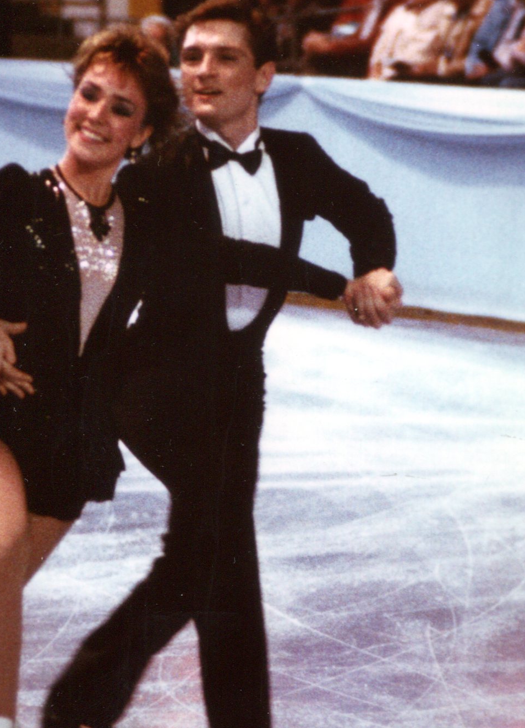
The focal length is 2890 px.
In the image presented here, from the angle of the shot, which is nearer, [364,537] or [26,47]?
[364,537]

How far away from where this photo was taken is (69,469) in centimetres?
450

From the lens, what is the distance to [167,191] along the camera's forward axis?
4719 millimetres

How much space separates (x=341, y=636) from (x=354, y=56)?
791 centimetres

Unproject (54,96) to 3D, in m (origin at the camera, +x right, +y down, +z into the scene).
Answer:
(-1.03, -1.33, 14.36)

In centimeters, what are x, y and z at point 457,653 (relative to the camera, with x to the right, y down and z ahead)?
(43, 65, 645)

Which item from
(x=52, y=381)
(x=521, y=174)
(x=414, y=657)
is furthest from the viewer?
(x=521, y=174)

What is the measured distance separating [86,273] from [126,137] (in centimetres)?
23

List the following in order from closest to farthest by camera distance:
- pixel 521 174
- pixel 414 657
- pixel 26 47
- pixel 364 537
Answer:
1. pixel 414 657
2. pixel 364 537
3. pixel 521 174
4. pixel 26 47

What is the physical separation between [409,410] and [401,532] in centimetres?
220

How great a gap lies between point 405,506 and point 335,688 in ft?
7.98

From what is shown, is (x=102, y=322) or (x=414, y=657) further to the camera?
(x=414, y=657)

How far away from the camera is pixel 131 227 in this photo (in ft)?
15.1

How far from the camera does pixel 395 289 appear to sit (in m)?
4.87

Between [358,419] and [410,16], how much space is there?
3.97 meters

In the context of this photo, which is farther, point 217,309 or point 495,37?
point 495,37

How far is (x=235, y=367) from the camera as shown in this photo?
4.86 m

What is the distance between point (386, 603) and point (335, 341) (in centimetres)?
377

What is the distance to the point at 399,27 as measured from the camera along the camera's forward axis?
44.7ft

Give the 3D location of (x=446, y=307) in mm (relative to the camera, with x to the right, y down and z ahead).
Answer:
(627, -193, 9902)

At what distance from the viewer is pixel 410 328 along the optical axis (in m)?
10.6

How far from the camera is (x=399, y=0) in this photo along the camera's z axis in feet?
45.8

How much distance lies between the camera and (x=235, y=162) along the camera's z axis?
4.85 metres
